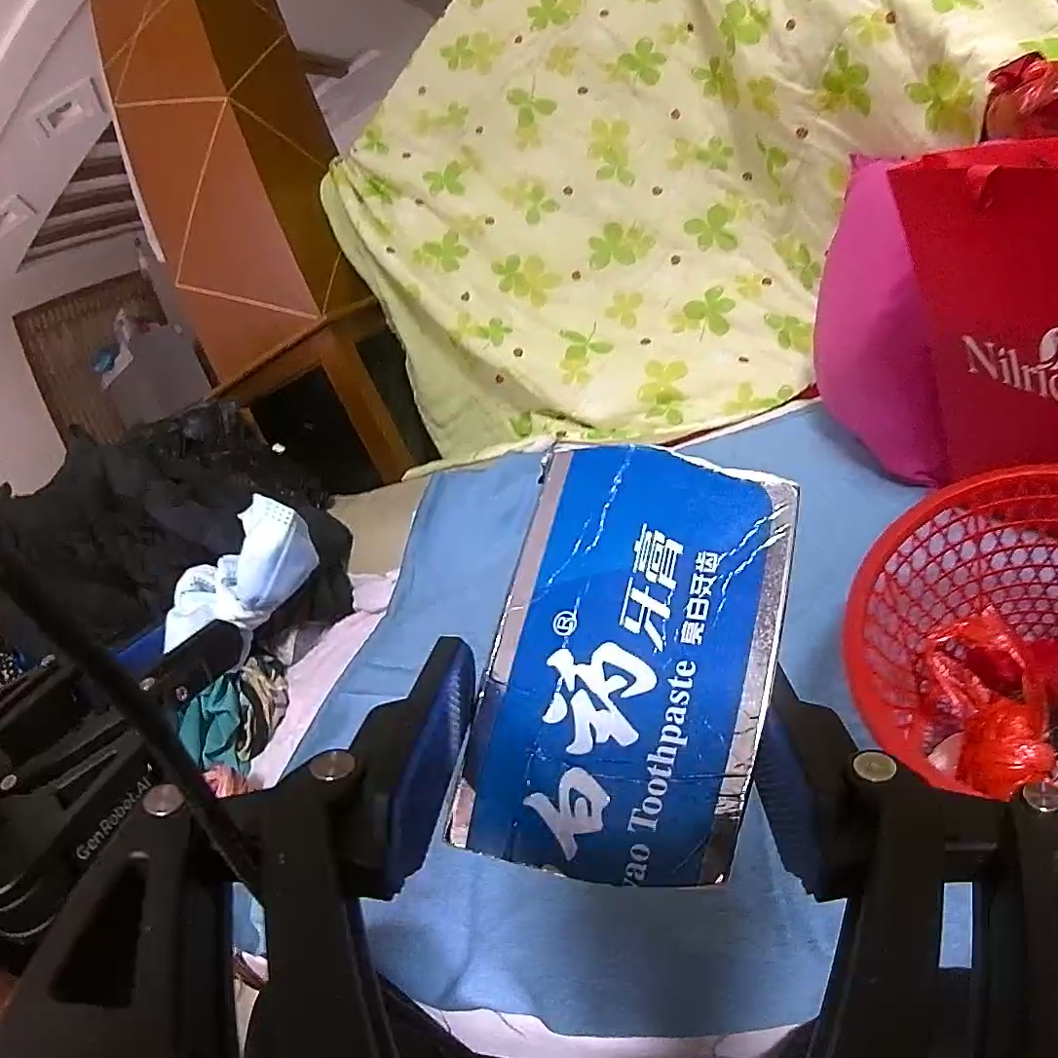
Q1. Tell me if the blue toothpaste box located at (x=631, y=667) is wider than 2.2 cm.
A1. Yes

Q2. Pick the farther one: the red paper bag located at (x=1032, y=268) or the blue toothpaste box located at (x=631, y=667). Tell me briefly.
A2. The red paper bag is the farther one.

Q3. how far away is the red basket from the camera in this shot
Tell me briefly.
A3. Roughly 32.3 cm from the viewpoint.

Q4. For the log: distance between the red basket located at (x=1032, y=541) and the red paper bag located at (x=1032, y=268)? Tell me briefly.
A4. Roughly 18.2 cm.

